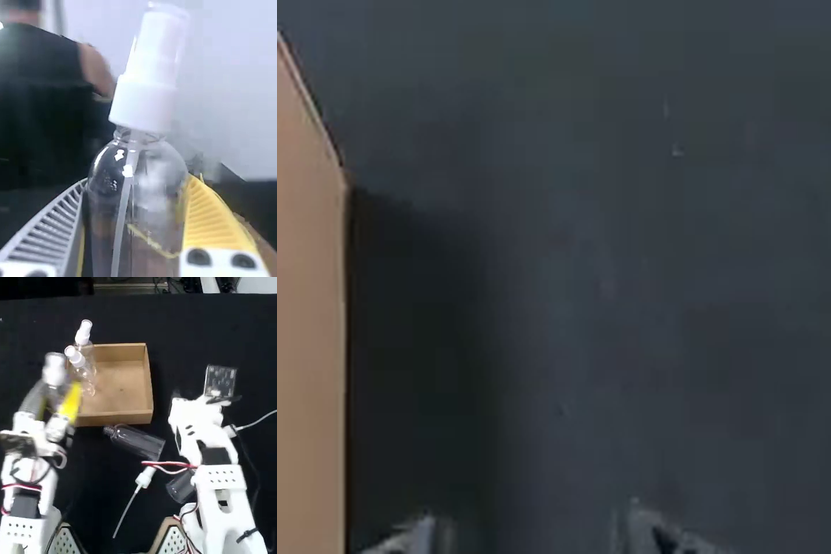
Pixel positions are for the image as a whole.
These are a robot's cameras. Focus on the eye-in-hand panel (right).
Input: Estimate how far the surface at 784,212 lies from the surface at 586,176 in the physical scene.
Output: 4 centimeters.
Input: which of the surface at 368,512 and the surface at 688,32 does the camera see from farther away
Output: The surface at 688,32.
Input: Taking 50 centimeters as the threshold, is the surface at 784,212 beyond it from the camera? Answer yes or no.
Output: No.
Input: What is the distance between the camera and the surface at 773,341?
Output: 23 centimeters.
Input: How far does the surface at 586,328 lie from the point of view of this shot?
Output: 24 centimeters.
